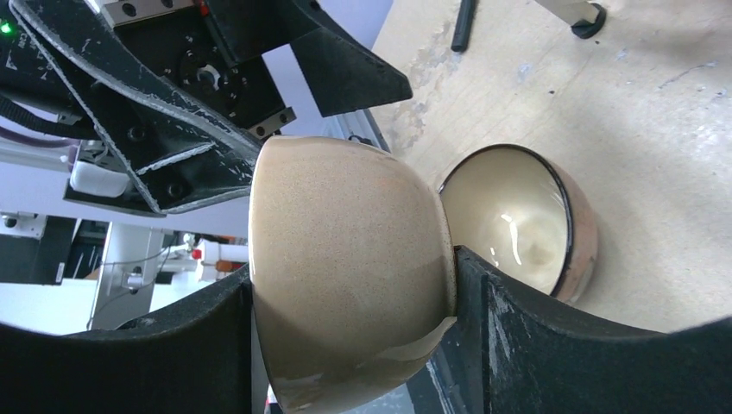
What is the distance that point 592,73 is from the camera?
0.27m

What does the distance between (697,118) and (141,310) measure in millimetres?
1350

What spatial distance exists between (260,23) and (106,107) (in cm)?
10.0

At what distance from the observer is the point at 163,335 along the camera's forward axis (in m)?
0.06

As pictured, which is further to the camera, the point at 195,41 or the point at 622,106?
the point at 622,106

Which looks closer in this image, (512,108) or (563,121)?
(563,121)

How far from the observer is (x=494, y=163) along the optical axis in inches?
10.62

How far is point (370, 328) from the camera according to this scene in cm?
11.0

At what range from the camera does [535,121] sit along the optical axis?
311mm

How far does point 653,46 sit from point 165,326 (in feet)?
1.00

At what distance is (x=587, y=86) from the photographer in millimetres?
275

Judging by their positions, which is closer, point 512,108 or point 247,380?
point 247,380

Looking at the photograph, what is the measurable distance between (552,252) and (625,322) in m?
0.07

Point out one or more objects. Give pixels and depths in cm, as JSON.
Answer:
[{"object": "bowl", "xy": [344, 267], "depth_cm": 10.9}]

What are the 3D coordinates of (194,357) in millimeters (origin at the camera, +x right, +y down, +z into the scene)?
(-33, 26, 68)

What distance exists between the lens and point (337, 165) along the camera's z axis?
12.4cm

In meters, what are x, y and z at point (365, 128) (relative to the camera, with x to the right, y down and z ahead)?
(-0.012, -0.132, 0.588)

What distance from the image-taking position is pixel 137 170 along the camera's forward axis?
0.554 feet
